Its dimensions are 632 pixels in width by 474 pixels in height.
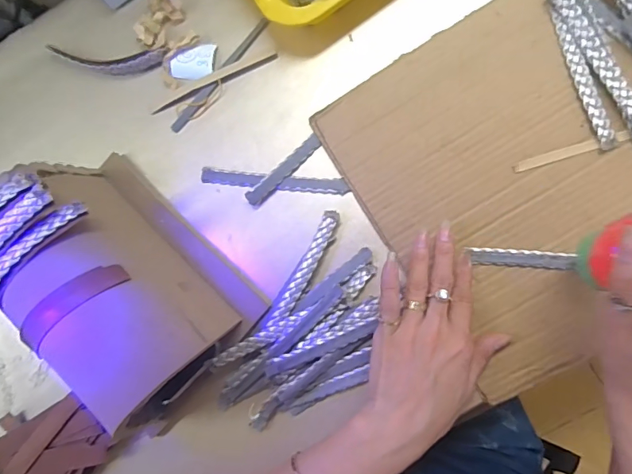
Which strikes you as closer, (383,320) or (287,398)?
(383,320)

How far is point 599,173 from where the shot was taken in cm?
35.7

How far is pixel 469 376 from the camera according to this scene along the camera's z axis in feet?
1.106

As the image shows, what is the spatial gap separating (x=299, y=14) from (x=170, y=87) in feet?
0.452

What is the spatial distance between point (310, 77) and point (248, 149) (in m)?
0.085

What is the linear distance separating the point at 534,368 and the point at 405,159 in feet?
0.643

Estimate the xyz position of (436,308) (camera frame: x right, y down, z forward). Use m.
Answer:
(0.088, 0.053, 0.333)

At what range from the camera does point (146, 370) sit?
298 mm

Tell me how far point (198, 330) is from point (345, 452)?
13.7cm

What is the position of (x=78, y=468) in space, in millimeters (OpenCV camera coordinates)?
(-207, 202, 391)

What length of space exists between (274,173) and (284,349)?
152 mm

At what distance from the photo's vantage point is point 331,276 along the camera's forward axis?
15.13 inches

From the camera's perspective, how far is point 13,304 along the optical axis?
31.6 cm

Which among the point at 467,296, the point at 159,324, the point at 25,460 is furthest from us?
the point at 25,460

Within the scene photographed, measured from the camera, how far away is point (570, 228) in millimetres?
360

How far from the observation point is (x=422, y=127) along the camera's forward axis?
378 mm

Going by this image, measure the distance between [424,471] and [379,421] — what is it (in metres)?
0.158

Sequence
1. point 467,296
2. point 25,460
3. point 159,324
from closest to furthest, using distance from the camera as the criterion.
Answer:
1. point 159,324
2. point 467,296
3. point 25,460

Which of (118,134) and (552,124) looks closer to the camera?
(552,124)

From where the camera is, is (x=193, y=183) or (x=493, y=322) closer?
(x=493, y=322)

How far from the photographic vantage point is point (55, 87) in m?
0.424

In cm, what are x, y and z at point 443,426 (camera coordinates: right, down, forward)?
(9.1, 13.5, 32.2)

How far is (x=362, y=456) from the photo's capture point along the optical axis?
0.311 metres
